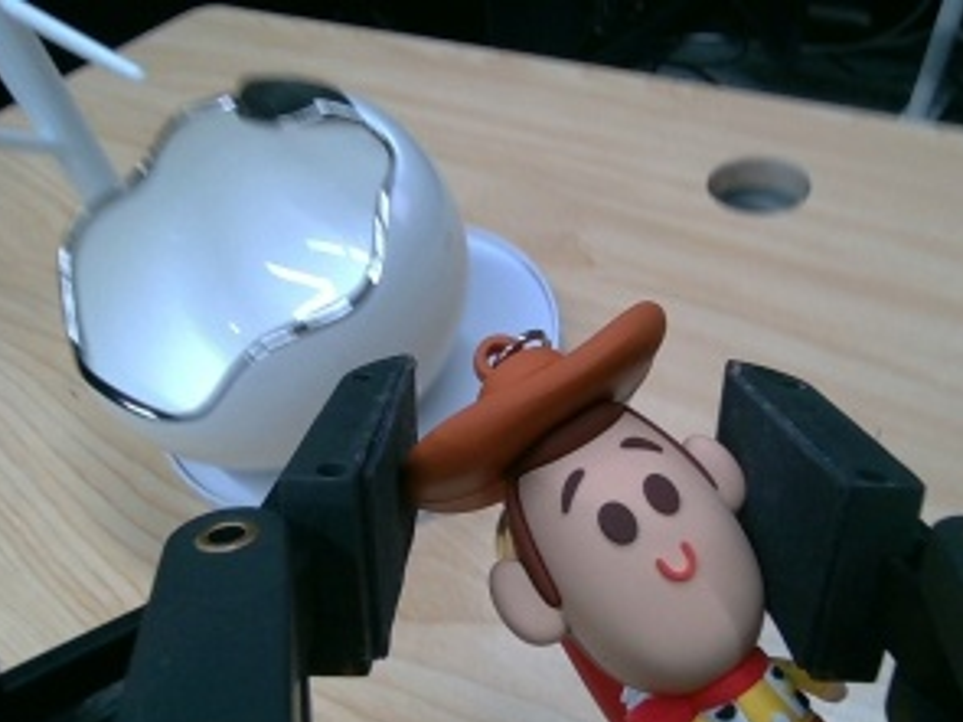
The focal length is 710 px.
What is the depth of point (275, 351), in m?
0.187
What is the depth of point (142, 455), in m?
0.289
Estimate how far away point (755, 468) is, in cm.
9.2
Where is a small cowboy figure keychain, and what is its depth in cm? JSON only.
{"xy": [625, 579], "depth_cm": 8.3}
